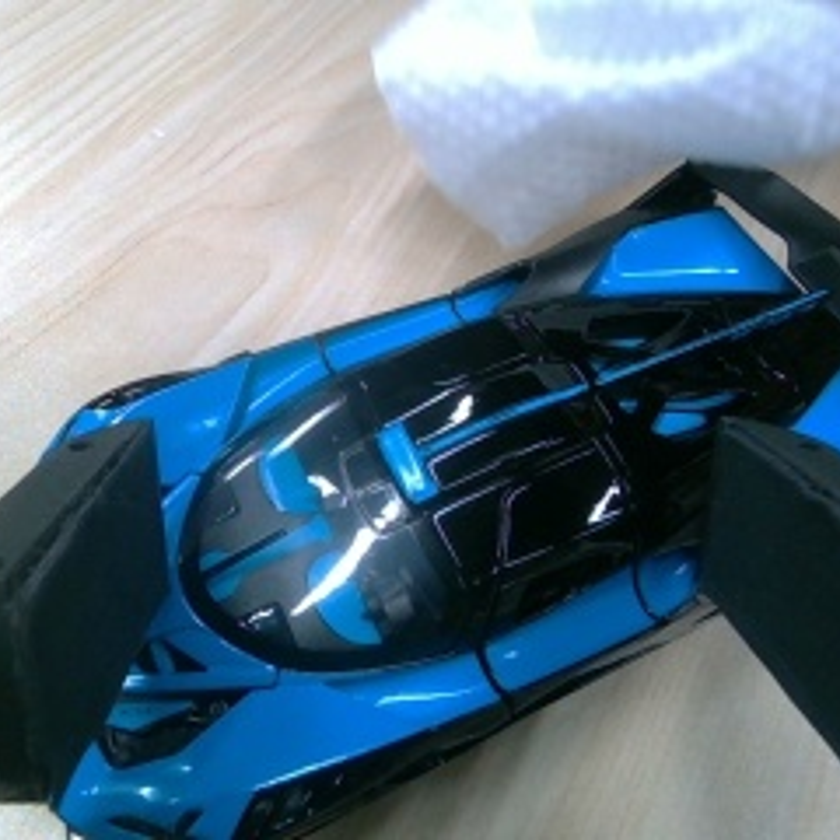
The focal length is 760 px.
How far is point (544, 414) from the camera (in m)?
0.103
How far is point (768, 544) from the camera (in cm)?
8.0
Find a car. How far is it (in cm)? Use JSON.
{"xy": [435, 467], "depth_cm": 9.9}
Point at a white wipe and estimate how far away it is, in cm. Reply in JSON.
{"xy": [554, 96], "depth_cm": 12.4}
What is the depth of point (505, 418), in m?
0.102
